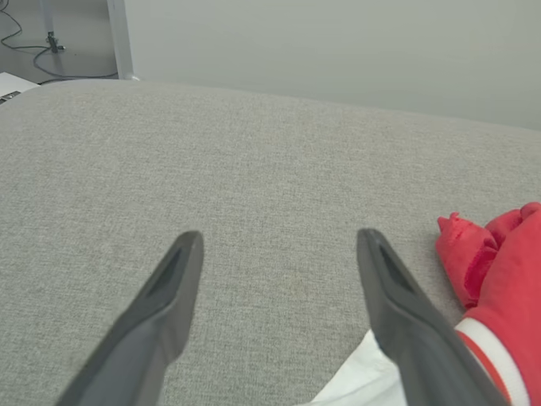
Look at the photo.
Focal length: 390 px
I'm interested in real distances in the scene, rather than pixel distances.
**Question:** distance between pixel (29, 64) and pixel (3, 329)?
**Answer:** 1244 mm

**Question:** Under 200 mm from the camera, pixel (211, 152)?
**Answer:** no

**Question:** Is pixel (103, 226) farther from the camera than pixel (241, 365)?
**Answer:** yes

**Question:** distance pixel (25, 232) and pixel (156, 55)
**Answer:** 489 mm

**Question:** For this image, determine the depth of pixel (25, 232).
**Answer:** 236 mm

**Question:** how far away is pixel (29, 64) from the camera in this shot
**Answer:** 1165 mm

**Question:** Estimate the distance from the camera to pixel (156, 55).
**Answer:** 647 mm

